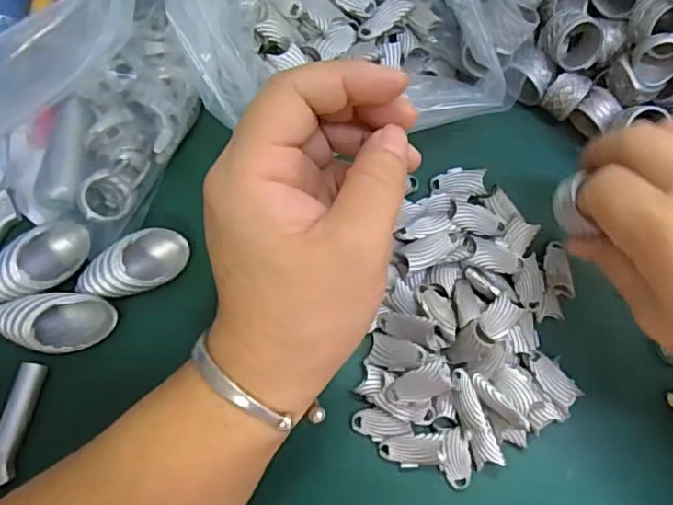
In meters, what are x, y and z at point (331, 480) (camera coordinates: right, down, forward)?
(-0.001, 0.105, 0.271)

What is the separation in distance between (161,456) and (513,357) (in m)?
0.163

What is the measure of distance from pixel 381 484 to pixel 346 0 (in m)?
0.230

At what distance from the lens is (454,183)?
0.303 meters

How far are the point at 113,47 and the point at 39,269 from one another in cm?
11.4

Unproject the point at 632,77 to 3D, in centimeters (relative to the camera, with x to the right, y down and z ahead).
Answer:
(14.9, -8.8, 27.7)

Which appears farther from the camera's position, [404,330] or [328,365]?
[404,330]

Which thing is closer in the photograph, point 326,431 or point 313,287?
point 313,287

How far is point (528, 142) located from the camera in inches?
12.63

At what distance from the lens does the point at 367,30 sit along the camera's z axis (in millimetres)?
285

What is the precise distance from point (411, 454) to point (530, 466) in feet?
0.196

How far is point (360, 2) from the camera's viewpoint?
0.284 m

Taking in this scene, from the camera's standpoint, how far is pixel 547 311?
0.287 m

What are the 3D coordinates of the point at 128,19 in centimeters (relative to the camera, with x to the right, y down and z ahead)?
(-7.8, -9.0, 23.7)

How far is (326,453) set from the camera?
27.3 centimetres

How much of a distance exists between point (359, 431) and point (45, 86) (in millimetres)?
192

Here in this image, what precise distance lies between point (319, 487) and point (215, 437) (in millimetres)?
92

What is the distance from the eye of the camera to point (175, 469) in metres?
0.198

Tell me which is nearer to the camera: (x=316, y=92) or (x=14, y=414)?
(x=316, y=92)

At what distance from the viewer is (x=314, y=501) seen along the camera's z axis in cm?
27.0

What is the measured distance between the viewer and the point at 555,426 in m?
0.277
